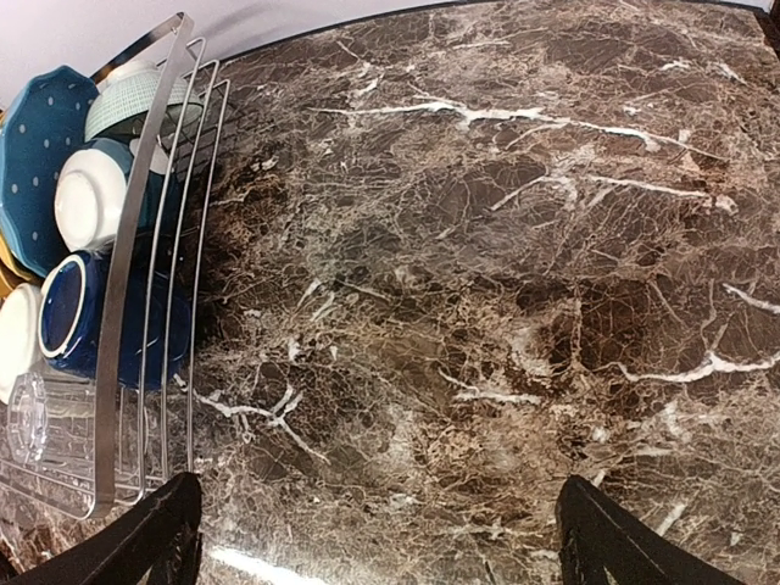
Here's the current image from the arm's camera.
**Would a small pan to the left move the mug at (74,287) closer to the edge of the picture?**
no

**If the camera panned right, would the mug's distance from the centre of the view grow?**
yes

